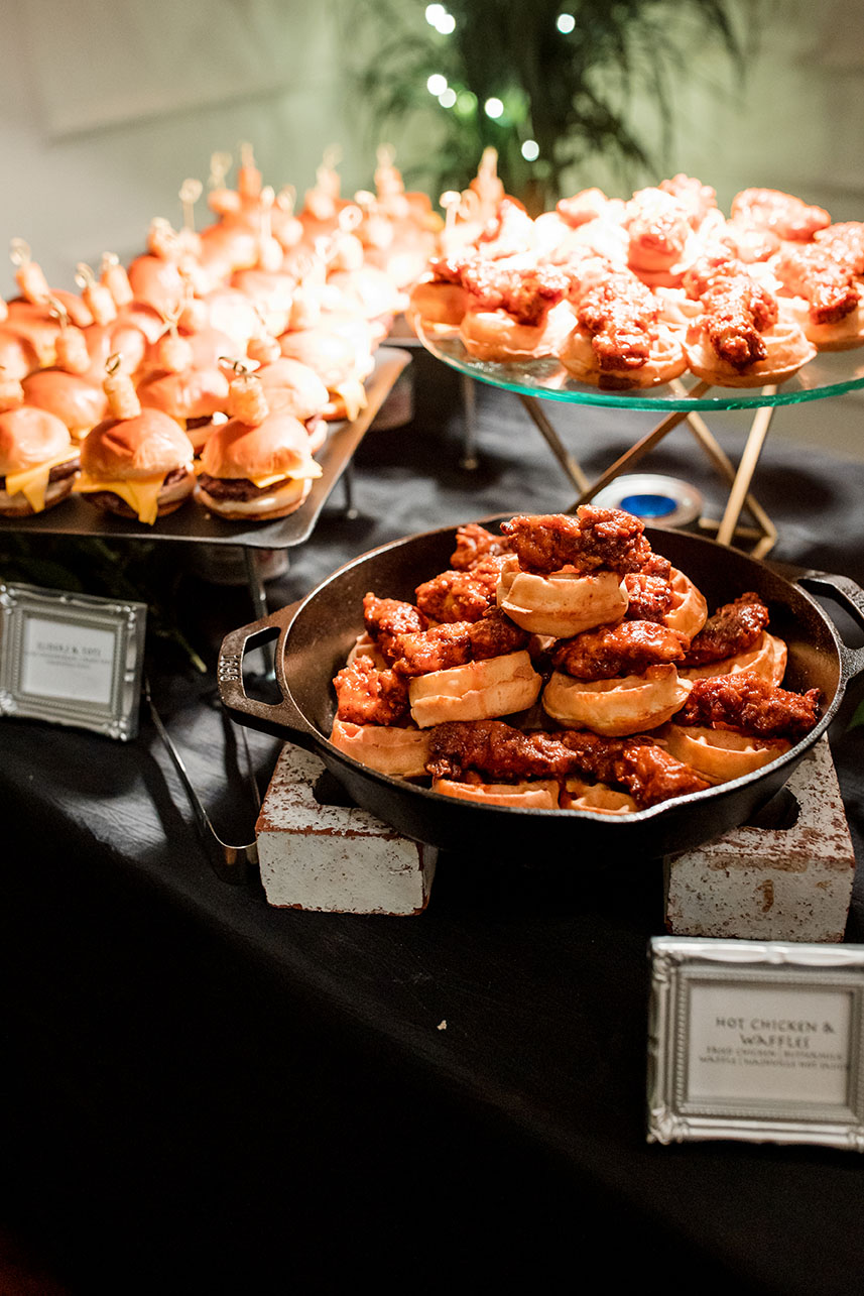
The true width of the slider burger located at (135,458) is seven centimetres.
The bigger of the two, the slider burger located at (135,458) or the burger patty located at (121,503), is the slider burger.
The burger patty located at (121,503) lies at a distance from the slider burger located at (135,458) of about three centimetres.
